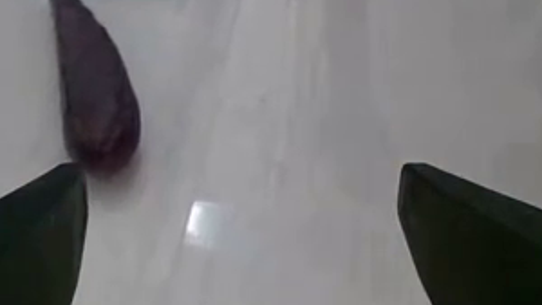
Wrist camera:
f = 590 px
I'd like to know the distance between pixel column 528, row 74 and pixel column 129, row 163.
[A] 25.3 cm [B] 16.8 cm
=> A
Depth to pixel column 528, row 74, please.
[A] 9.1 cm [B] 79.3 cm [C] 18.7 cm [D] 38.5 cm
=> D
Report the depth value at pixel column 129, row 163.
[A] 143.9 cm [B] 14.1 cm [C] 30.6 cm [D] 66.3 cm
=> C
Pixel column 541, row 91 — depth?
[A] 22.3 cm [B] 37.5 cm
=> B
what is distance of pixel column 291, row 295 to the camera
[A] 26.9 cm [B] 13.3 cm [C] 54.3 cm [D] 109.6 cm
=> A
